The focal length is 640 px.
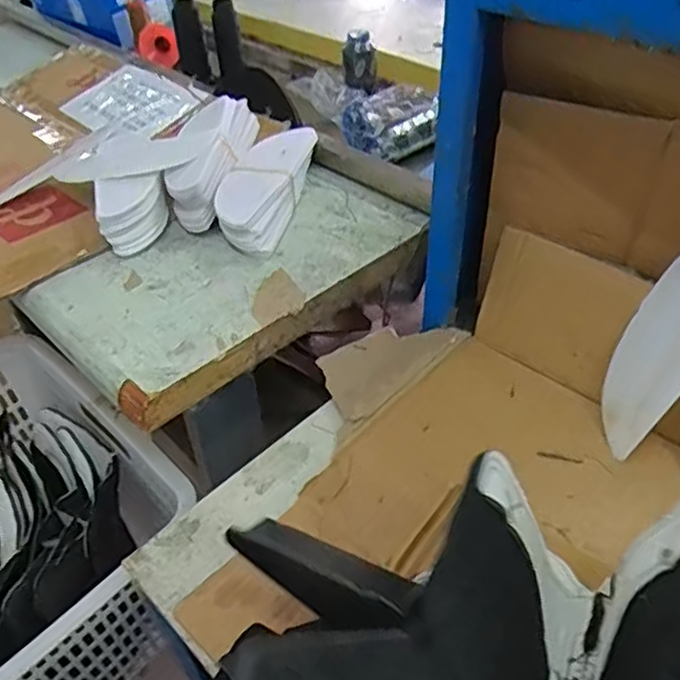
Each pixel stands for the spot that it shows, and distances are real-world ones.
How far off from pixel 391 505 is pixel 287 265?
0.293 m

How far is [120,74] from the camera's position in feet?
3.463

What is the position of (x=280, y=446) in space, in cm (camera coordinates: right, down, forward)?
(-5.5, 9.8, 59.0)

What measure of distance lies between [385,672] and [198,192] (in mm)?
575

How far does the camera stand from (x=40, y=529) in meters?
0.691

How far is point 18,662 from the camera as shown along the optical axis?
0.546m

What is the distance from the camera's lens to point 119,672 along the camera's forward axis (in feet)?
2.339

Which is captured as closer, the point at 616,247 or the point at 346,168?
the point at 616,247

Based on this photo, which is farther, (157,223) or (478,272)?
(157,223)

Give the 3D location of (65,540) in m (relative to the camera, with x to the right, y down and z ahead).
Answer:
(-0.291, 0.212, 0.678)

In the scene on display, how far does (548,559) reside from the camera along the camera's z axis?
0.369 metres

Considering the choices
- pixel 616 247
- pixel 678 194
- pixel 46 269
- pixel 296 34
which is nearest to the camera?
pixel 678 194

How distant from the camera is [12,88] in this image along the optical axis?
1127 mm

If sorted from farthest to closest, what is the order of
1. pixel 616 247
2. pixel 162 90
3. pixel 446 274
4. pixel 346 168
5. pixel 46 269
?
pixel 162 90 > pixel 346 168 > pixel 46 269 > pixel 446 274 > pixel 616 247

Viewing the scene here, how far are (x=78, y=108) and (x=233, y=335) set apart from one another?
2.091 feet

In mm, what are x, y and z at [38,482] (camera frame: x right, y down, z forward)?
(-346, 163, 732)

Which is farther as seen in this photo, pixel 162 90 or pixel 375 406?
pixel 162 90

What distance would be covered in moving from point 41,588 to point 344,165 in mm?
606

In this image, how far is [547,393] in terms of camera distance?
2.007 ft

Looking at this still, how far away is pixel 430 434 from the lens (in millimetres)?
585

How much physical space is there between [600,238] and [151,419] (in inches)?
16.93

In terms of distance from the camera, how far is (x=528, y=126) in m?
0.535

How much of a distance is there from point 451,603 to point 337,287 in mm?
427
